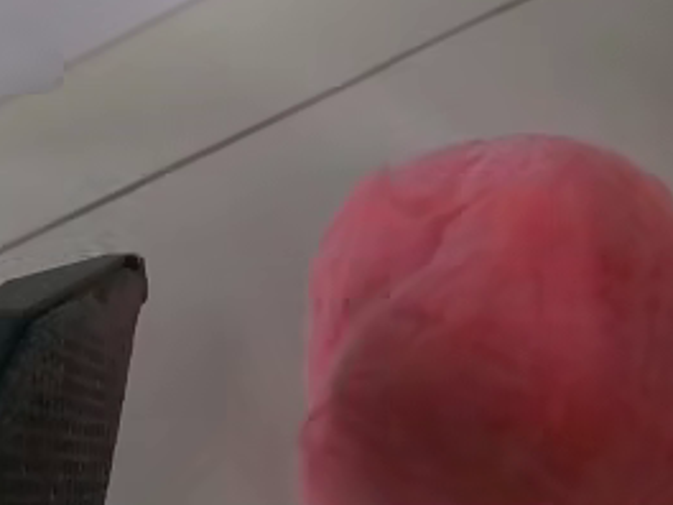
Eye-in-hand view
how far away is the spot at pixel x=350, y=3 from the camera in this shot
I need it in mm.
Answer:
Roughly 221 millimetres.
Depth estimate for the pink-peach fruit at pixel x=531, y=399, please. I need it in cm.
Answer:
Roughly 10 centimetres.
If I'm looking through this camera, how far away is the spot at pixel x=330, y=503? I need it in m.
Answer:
Roughly 0.11 metres.
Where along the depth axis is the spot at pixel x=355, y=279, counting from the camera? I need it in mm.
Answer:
Roughly 116 millimetres.
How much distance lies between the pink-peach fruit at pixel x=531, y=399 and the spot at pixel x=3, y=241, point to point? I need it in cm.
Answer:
Roughly 12 centimetres.
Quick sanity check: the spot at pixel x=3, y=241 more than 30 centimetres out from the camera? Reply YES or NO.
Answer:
NO.
